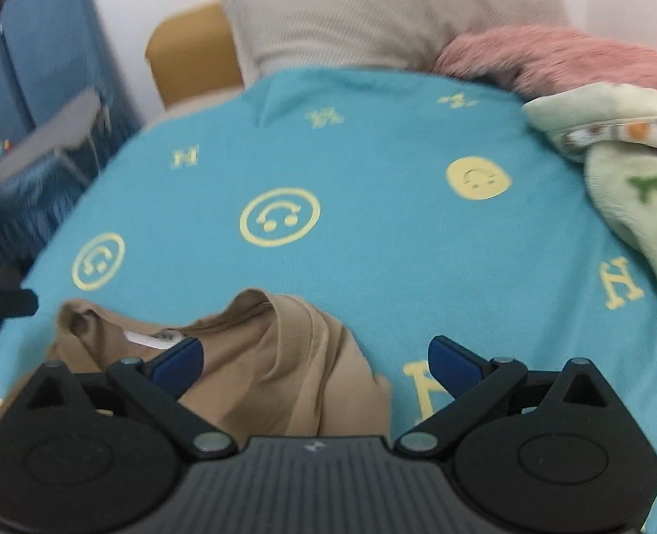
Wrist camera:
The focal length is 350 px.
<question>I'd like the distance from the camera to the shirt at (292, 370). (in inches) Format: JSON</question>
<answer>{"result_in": 5.9}</answer>
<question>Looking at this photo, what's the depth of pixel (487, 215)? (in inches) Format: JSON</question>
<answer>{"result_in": 11.3}</answer>
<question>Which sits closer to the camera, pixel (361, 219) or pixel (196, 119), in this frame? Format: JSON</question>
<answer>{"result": "pixel (361, 219)"}</answer>
